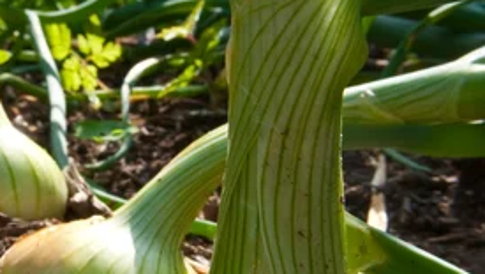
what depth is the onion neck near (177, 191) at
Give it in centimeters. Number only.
64.3

